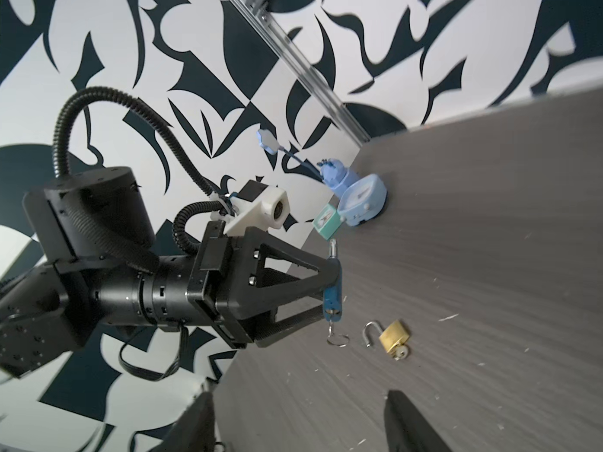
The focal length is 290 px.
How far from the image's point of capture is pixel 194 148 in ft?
2.218

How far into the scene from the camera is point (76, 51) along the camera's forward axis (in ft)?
1.877

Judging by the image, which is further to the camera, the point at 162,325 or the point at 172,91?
the point at 172,91

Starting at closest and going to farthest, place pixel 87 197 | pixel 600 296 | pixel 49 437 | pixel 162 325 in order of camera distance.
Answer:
pixel 87 197, pixel 162 325, pixel 600 296, pixel 49 437

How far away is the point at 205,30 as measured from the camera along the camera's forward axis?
2.184 feet

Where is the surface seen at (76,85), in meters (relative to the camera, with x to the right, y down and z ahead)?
(-0.435, -0.253, 0.575)

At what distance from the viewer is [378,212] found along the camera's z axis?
21.75 inches

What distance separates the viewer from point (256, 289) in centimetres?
20.2

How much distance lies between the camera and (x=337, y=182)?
0.639 meters

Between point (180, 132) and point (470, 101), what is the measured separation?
1.959 feet

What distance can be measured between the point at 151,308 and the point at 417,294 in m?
0.328

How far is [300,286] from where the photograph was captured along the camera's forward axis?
8.17 inches

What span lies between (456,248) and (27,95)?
2.537 ft

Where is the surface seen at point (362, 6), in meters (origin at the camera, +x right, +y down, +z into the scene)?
(0.110, -0.372, 0.546)

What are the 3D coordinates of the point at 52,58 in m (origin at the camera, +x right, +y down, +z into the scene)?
(-0.465, -0.293, 0.557)

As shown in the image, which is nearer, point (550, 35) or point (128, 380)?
point (550, 35)

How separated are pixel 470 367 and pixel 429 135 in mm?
428

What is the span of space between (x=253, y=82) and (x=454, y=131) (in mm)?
465

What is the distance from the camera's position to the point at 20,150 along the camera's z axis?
547 mm

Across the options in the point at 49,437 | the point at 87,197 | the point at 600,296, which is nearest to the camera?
the point at 87,197

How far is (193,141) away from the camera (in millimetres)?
674

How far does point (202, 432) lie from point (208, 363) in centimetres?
72.8

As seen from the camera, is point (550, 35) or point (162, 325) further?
point (550, 35)
